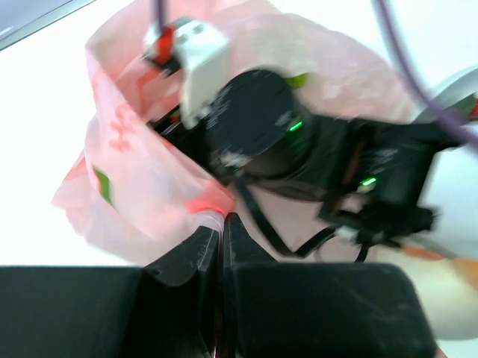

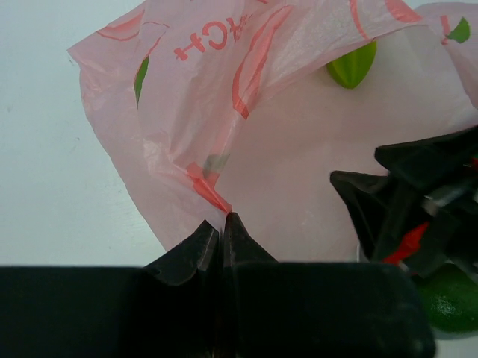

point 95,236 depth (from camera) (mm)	359
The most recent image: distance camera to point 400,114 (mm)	392
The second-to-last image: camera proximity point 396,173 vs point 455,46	point 396,173
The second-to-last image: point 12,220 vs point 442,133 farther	point 12,220
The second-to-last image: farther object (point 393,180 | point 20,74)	point 20,74
